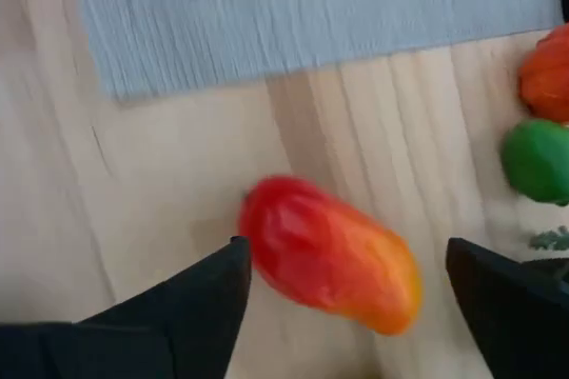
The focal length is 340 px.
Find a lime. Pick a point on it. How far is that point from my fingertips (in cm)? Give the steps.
Where the fingertips would meet: at (355, 250), depth ≈ 10.9 cm
Lime: at (543, 154), depth ≈ 24.1 cm
Ahead = object depth − fingertip depth = 24.1 − 10.9 = 13.2 cm
Right of the fingertips ≈ 14.6 cm
Down from the fingertips ≈ -4.5 cm
Total distance = √(ahead² + right² + down²) = √(13.2² + 14.6² + (-4.5)²) = 20.2 cm
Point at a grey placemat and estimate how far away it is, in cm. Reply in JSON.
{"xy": [173, 45], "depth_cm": 19.0}
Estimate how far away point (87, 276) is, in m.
0.175
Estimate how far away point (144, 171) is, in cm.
18.5
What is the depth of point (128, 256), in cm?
18.1
